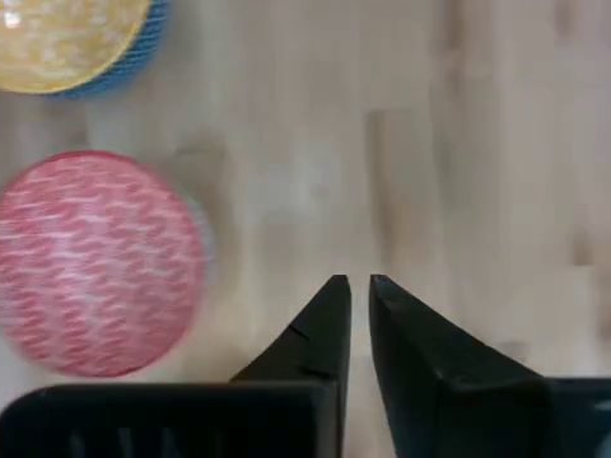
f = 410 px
### please estimate depth for the spot at pixel (x=453, y=209)
Tell me briefly.
Looks like 26 cm.

### I want to know how far the spot at pixel (x=321, y=257) is from the camera. Tell me briefly.
27 cm from the camera.

### How far does the spot at pixel (x=606, y=45) lie from the point of view of this shot? Tell me briefly.
Looks like 24 cm.

### At what distance from the camera does the spot at pixel (x=57, y=244) appear? Tell me briefly.
Its depth is about 23 cm.

### What's the distance from my viewpoint to the spot at pixel (x=274, y=73)? Tell me briefly.
It's 26 cm away.

